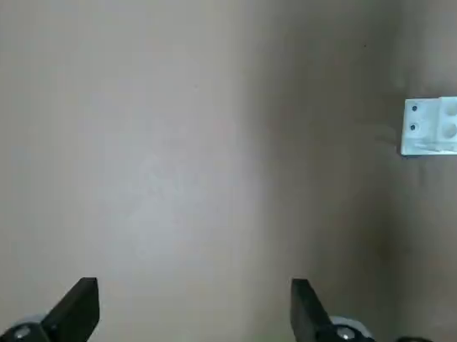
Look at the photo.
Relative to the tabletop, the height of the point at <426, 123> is 24 mm.
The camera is 593 mm above the tabletop.
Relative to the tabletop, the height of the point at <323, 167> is 0 mm.
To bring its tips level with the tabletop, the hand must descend 450 mm.
